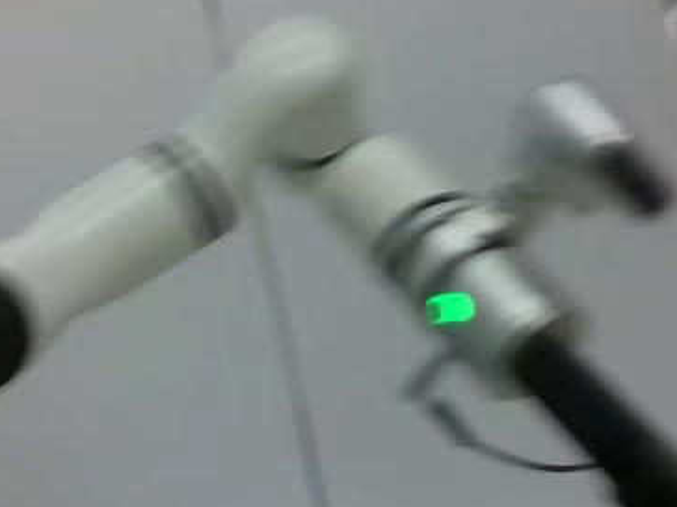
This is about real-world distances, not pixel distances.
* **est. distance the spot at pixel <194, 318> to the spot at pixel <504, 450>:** 28 cm
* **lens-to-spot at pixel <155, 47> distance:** 91 cm
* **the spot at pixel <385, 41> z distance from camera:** 95 cm
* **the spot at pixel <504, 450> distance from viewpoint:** 95 cm
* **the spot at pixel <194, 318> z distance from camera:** 90 cm
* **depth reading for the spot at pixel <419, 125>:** 95 cm
